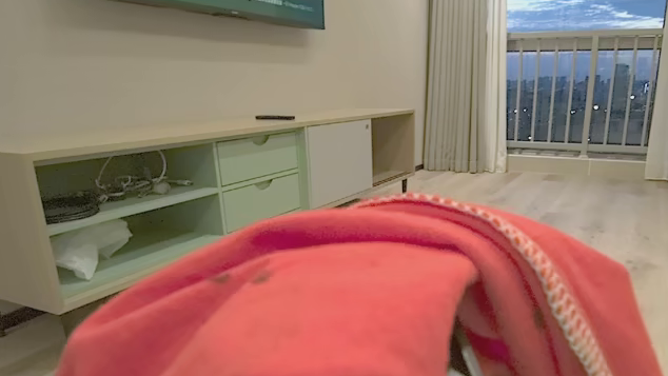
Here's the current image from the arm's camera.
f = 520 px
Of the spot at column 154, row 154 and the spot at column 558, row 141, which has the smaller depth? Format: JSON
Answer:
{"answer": "spot at column 154, row 154"}
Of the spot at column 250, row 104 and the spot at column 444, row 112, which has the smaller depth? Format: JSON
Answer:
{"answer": "spot at column 250, row 104"}
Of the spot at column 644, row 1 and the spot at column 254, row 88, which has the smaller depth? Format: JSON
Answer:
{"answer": "spot at column 254, row 88"}
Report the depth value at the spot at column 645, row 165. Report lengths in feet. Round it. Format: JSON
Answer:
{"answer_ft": 10}
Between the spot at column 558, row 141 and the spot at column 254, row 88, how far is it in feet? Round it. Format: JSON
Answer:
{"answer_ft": 8}
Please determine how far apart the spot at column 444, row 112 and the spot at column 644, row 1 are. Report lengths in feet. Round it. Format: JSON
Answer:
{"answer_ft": 5}
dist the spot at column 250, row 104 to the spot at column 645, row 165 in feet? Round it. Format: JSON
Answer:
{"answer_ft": 8}
